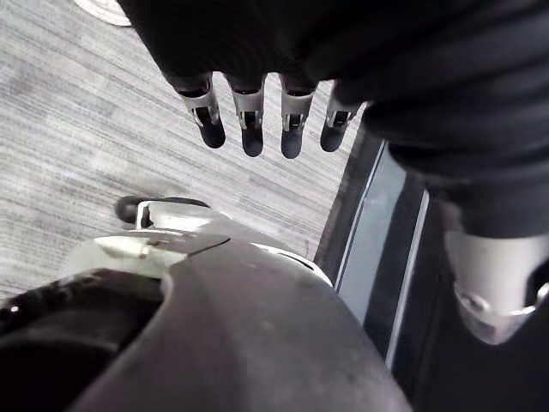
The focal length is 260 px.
Tell me if pixel (438, 227) is nearer to the camera than 1500 mm.
yes
Along the viewing direction, how far away is pixel (328, 330), in mm? Leave out the unit.
93
Give the depth of pixel (474, 227) relative to the camera. I need it in mm. Leave out the unit.
81
